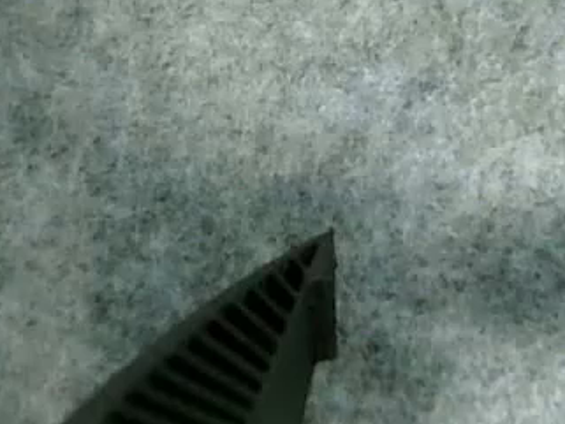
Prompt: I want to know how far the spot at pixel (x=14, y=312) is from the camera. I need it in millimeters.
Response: 147 millimeters

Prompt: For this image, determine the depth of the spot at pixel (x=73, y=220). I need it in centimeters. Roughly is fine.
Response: 14 centimeters

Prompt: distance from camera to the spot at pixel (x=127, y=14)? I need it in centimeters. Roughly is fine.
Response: 14 centimeters

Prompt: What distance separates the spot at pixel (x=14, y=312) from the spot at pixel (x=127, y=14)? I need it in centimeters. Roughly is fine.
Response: 6 centimeters

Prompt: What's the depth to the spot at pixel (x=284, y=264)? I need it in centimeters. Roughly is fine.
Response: 12 centimeters

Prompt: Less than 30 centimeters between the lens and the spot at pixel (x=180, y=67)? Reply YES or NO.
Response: YES

